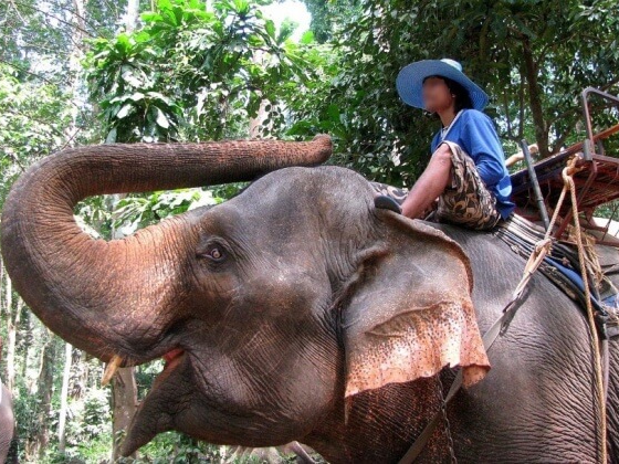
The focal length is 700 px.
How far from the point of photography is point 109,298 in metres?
1.95

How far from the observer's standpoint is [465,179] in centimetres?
240

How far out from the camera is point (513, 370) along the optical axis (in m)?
2.19

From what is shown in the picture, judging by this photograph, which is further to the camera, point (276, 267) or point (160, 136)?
point (160, 136)

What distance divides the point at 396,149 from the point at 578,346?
366cm

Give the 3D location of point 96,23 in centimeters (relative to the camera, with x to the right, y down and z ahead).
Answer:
(-520, -509, 1707)

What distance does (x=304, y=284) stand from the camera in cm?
211

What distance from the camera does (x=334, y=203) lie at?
2285mm

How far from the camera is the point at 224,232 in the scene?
7.09 feet

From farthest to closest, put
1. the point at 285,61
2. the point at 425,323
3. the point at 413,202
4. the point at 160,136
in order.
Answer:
1. the point at 285,61
2. the point at 160,136
3. the point at 413,202
4. the point at 425,323

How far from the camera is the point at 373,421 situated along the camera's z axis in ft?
7.30

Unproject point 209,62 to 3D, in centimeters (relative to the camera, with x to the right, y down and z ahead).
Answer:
(-88, -149, 611)

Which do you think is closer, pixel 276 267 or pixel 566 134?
pixel 276 267

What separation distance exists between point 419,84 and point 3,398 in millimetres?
6593

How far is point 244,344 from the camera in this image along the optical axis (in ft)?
6.72

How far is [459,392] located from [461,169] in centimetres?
75

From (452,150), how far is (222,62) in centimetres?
418

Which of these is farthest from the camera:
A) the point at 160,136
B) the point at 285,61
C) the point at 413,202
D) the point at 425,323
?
the point at 285,61

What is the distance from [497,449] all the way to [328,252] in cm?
79

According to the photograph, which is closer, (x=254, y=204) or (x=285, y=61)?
(x=254, y=204)

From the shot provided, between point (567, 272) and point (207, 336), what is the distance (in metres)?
1.35

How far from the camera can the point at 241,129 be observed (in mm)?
13487

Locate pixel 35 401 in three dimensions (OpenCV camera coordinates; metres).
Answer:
(-8.32, 5.16, 21.27)
